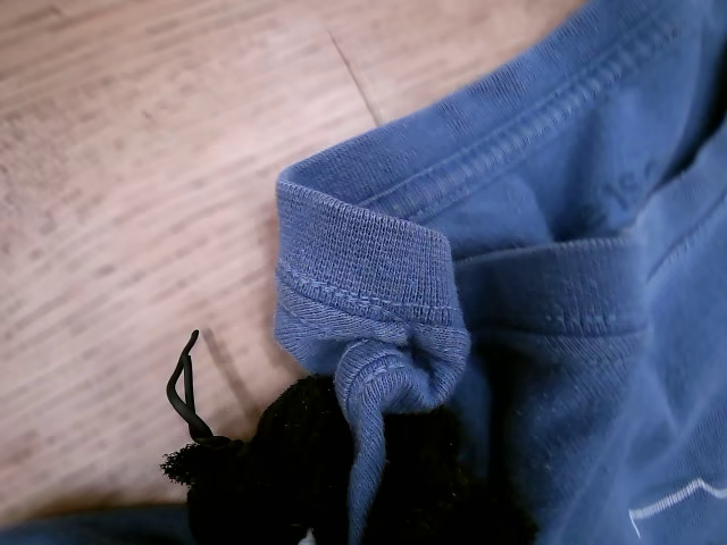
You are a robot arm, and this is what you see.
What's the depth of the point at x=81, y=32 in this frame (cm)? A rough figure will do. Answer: 9 cm
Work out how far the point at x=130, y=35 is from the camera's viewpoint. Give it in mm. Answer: 94 mm
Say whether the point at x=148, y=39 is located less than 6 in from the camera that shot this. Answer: yes
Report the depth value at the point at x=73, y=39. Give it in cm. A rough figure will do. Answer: 9 cm
